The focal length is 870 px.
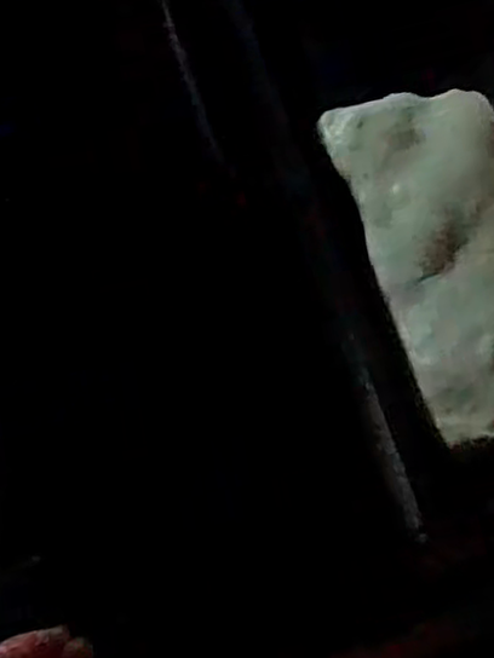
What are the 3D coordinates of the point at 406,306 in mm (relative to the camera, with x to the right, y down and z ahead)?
(75, -10, 404)

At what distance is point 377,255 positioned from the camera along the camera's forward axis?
417 millimetres

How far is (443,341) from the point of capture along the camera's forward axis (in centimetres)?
39.6

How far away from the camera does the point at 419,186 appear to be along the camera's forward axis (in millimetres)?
417

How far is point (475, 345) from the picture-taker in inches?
15.52

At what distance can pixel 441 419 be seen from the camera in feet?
1.292

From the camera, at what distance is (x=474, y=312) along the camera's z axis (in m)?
0.399

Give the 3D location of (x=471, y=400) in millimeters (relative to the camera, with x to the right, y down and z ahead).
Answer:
(101, 32, 390)

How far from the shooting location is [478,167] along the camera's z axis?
422mm

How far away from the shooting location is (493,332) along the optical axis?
39.7 centimetres

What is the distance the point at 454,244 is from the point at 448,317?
0.037 metres

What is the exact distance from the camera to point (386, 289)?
41.1 centimetres

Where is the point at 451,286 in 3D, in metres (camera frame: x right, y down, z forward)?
(0.096, -0.020, 0.403)
